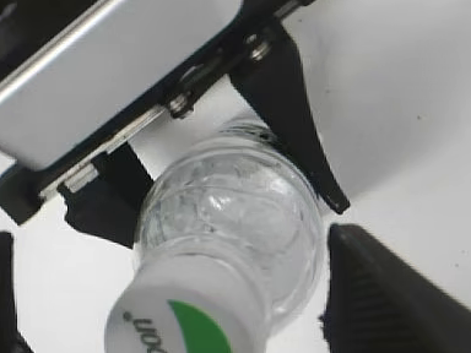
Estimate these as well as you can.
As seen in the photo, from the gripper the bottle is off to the right.
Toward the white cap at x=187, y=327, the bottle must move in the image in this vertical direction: down.
